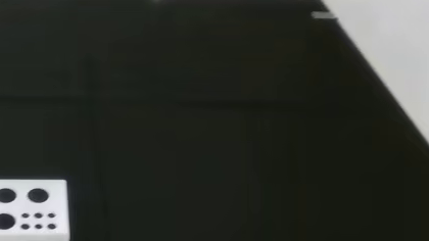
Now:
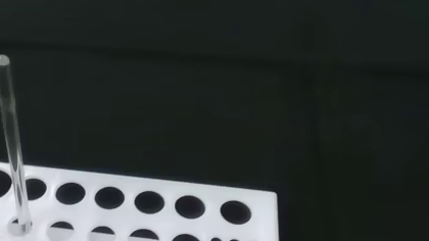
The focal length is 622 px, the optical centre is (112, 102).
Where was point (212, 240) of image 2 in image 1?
[22, 215]
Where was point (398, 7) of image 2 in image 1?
[153, 54]
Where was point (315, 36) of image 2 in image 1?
[95, 77]
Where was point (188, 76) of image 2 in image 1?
[1, 111]
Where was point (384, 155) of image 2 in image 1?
[145, 157]
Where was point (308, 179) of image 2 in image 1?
[93, 178]
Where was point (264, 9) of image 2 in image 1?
[57, 58]
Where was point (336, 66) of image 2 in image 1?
[111, 98]
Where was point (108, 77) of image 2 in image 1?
out of view
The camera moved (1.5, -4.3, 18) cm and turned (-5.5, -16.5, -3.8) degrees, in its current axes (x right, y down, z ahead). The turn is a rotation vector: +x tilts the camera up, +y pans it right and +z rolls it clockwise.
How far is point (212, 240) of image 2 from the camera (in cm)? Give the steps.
Match in image 1: (22, 215)
Lens distortion: small
Corrected for the turn = (22, 215) rotated by (5.5, 16.5, 3.8) degrees = (197, 154)
Parallax in y = 154 - 240 = -86 px
Pixels from centre = 154 - 102 = 52 px
Depth = (focal length * move down - pixels from centre * move ahead) / parallax = (622 * (-4.3) - 52 * 18) / (-86) = (-2674.6 - 936) / (-86) = -3610.6 / (-86) = 42.0 cm
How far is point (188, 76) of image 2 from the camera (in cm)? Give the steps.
Match in image 1: (1, 111)
Lens distortion: small
Corrected for the turn = (1, 111) rotated by (5.5, 16.5, 3.8) degrees = (183, 50)
Parallax in y = 50 - 76 = -26 px
Pixels from centre = 50 - 102 = -52 px
Depth = (focal length * move down - pixels from centre * move ahead) / parallax = (622 * (-4.3) - (-52) * 18) / (-26) = (-2674.6 - (-936)) / (-26) = -1738.6 / (-26) = 66.9 cm
